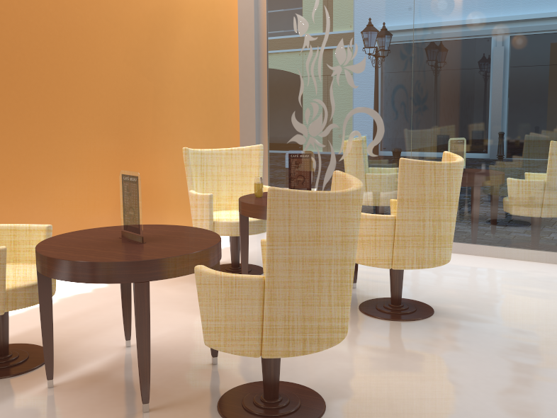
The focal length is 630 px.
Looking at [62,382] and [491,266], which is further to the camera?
[491,266]

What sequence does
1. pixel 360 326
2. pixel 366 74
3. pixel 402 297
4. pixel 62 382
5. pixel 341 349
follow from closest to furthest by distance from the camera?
pixel 62 382
pixel 341 349
pixel 360 326
pixel 402 297
pixel 366 74

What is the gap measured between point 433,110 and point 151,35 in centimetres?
258

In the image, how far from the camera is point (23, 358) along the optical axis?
3.27m

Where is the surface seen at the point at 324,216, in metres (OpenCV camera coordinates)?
(0.17, 0.03, 2.34)

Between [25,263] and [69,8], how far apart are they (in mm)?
2130

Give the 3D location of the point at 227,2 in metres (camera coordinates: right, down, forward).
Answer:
(-0.52, -2.09, 6.29)

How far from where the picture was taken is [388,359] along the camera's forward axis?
3.32 m

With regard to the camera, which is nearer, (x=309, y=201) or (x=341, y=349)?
(x=309, y=201)

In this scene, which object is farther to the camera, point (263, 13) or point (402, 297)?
point (263, 13)

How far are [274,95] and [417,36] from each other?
5.17 ft

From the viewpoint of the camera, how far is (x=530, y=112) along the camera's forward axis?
528cm

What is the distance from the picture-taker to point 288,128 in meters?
6.45

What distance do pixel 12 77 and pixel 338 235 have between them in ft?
9.53

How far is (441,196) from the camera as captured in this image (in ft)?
12.2

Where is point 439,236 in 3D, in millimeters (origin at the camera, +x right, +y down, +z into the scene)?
(956, 165, 3777)

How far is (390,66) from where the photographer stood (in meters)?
5.82

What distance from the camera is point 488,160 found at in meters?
5.50

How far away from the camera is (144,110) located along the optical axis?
537 centimetres

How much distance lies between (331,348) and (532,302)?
5.41 ft

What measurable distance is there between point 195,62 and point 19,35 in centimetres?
197

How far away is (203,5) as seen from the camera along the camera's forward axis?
5.96 m

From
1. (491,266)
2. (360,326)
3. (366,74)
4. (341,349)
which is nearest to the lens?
(341,349)
